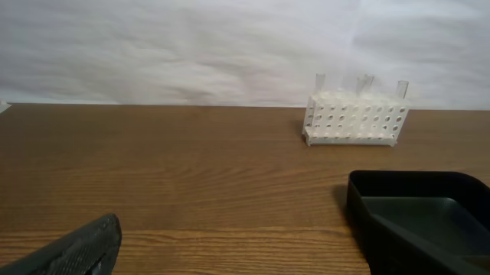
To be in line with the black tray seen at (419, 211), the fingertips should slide 24.3 cm right.
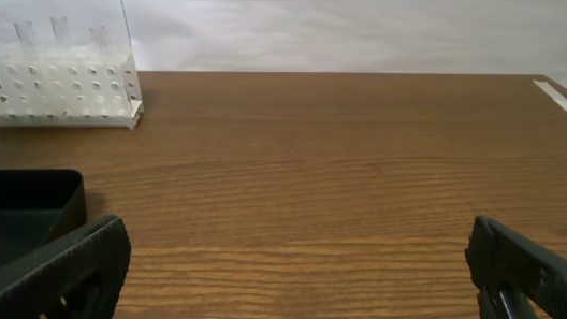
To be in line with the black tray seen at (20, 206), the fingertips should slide 26.8 cm left.
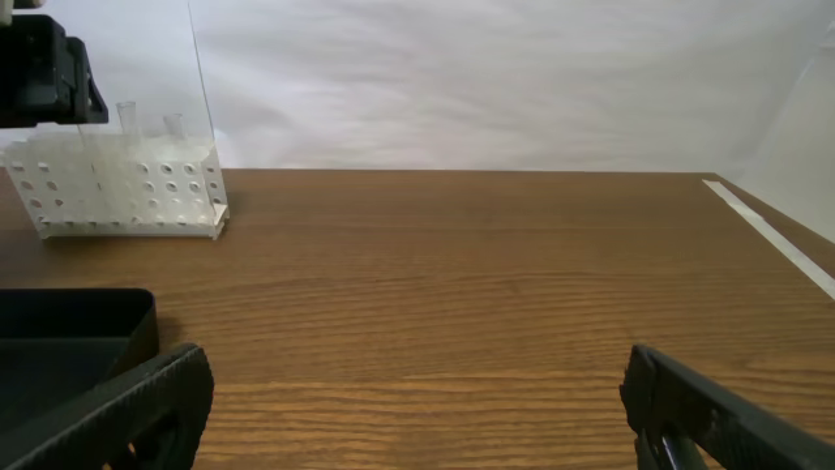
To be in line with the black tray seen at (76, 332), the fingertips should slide 27.0 cm left.
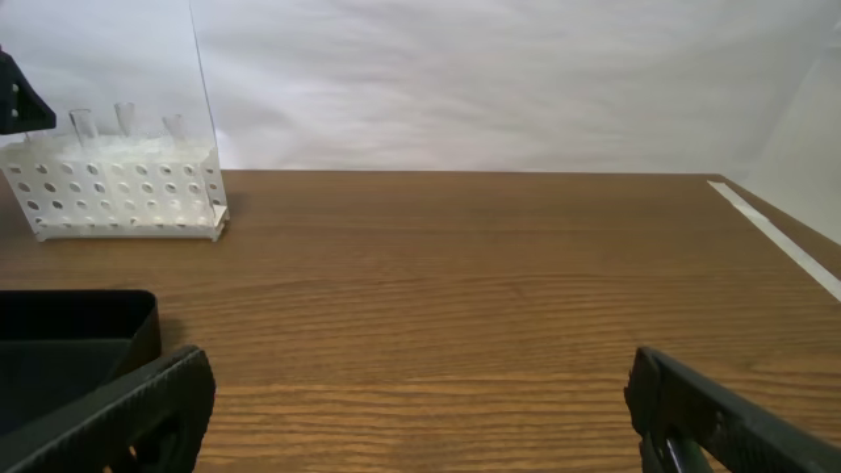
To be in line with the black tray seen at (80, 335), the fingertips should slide 26.7 cm left.
